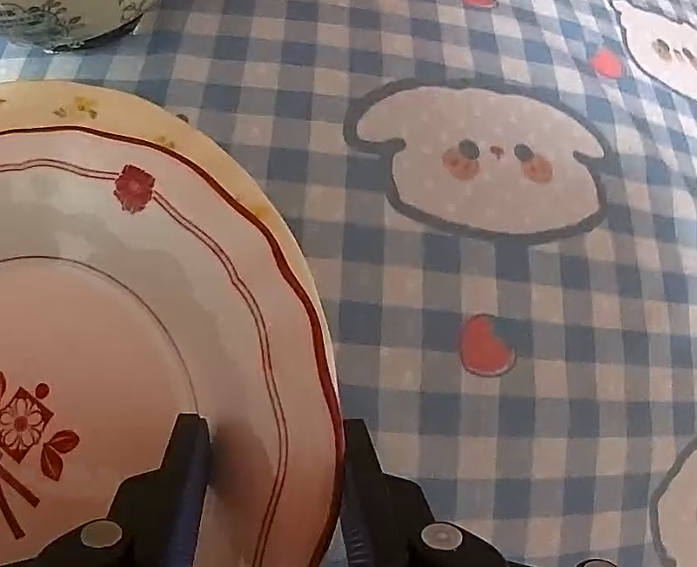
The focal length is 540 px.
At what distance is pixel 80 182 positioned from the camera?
0.128 meters

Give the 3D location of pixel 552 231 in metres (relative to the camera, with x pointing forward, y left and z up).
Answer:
(0.204, -0.082, 0.021)

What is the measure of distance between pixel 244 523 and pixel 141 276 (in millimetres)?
66

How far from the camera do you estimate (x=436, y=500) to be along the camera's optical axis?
164 millimetres

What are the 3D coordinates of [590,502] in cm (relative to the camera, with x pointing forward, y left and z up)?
(17.2, -9.2, -7.8)

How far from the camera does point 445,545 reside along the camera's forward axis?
0.241 ft

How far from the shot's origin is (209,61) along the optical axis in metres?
0.204

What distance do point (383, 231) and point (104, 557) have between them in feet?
0.485

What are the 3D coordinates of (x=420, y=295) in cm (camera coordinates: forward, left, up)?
(18.5, -2.5, -0.4)

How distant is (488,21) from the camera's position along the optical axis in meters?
0.240

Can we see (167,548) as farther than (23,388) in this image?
No

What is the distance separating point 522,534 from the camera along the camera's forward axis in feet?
0.539

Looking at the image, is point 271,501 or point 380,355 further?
point 380,355

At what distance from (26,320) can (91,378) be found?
0.088ft

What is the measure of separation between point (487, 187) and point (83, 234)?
148mm

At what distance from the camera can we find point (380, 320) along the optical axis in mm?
180

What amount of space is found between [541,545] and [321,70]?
0.660 feet

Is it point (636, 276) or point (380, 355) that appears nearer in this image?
point (380, 355)

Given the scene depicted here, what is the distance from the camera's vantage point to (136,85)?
0.637 feet

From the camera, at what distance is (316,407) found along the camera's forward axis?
10.6 centimetres

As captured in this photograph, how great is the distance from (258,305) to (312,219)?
76 millimetres

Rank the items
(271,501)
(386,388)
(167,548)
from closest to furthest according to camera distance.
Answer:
(167,548) → (271,501) → (386,388)

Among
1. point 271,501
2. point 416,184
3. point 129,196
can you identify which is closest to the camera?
point 271,501
